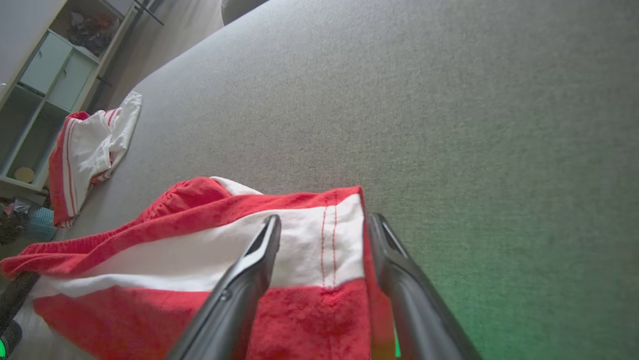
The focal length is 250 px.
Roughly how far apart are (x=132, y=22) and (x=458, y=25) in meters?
3.234

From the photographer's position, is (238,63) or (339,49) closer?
(339,49)

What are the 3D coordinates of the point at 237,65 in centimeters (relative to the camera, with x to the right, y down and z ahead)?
(-8.7, -14.3, 25.9)

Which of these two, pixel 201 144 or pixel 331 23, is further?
pixel 201 144

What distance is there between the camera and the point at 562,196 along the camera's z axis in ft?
0.331

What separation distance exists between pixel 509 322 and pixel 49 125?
2502 mm

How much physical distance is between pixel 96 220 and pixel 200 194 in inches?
11.32

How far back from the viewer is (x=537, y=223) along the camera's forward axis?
10.3cm

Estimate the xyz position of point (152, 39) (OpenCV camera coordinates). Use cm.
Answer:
(-127.9, -122.8, 183.4)

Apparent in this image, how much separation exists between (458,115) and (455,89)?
0.017 metres

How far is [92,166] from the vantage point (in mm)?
343

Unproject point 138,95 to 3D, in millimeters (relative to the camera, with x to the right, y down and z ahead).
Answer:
(-290, -167, 387)

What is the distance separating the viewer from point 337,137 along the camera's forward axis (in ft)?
0.535

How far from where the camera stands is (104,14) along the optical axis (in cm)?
190.0

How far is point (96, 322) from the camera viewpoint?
6.50 inches

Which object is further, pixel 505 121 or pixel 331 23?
pixel 331 23

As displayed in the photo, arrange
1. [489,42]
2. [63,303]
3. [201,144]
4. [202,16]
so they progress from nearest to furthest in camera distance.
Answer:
[489,42], [63,303], [201,144], [202,16]

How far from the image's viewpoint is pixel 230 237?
138 mm

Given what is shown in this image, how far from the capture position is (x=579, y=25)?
11.4cm

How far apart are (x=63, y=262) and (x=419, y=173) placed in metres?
0.257

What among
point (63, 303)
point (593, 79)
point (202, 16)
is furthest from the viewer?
point (202, 16)

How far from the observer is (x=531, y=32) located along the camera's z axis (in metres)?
0.124

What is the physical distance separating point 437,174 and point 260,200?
3.87 inches
